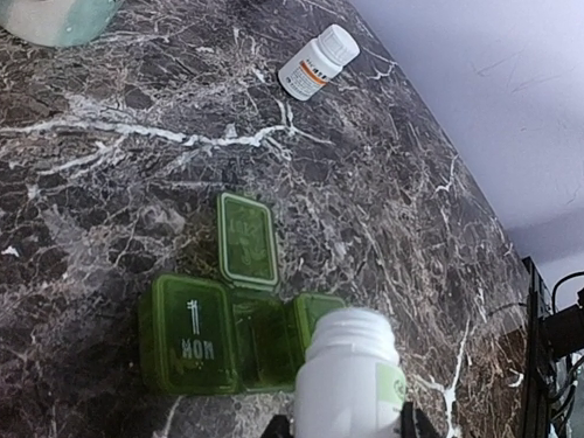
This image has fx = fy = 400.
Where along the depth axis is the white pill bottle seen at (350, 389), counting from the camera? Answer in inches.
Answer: The distance from the camera to the white pill bottle seen at (350, 389) is 3.3 inches.
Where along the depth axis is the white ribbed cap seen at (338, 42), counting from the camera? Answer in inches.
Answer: The distance from the camera to the white ribbed cap seen at (338, 42) is 10.3 inches.
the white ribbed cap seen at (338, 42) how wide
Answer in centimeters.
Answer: The width of the white ribbed cap seen at (338, 42) is 2.8 centimeters.
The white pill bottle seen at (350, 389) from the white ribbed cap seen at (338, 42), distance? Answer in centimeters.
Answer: A string stretched from the white pill bottle seen at (350, 389) to the white ribbed cap seen at (338, 42) would measure 24.0 centimeters.
